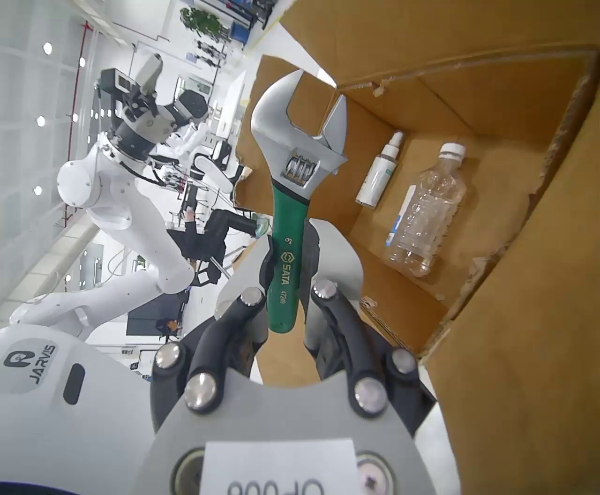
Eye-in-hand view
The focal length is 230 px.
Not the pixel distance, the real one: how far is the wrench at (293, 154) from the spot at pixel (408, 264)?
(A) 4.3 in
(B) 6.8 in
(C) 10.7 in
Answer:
C
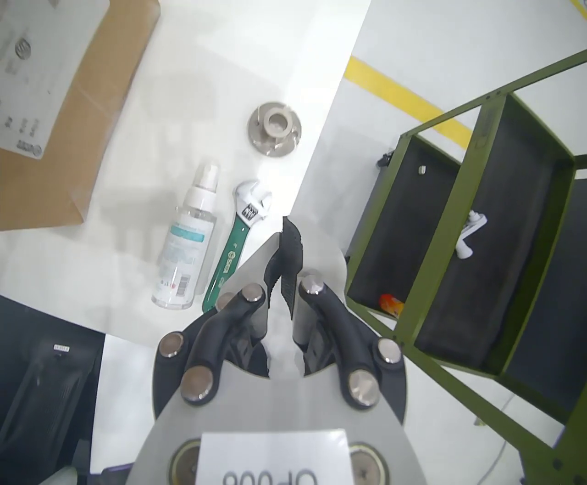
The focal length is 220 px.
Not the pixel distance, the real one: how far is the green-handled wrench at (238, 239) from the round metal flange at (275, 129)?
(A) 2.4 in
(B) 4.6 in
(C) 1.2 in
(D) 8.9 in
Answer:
B
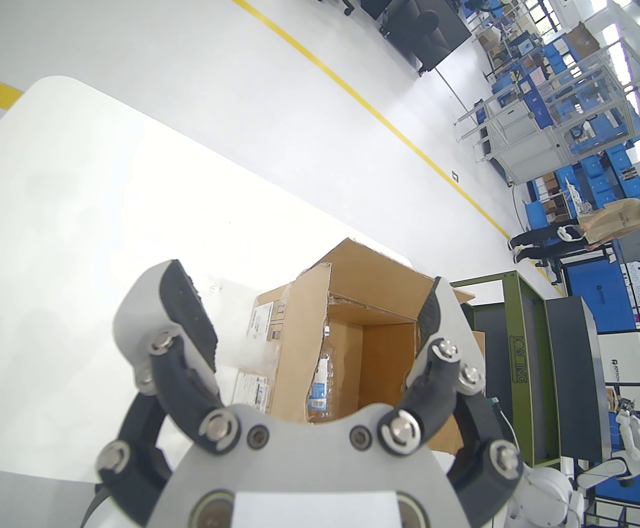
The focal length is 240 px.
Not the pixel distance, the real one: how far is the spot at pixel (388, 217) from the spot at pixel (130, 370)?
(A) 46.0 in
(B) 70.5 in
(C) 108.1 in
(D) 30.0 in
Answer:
B
